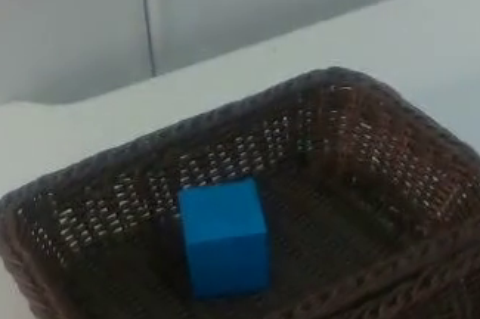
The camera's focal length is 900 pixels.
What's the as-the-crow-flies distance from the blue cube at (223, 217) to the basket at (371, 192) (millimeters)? About 139 mm apart.
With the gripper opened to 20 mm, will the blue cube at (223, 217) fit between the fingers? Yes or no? No
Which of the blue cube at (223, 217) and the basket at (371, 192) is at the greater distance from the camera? The basket.
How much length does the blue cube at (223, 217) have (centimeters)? Looks like 7.0 cm.
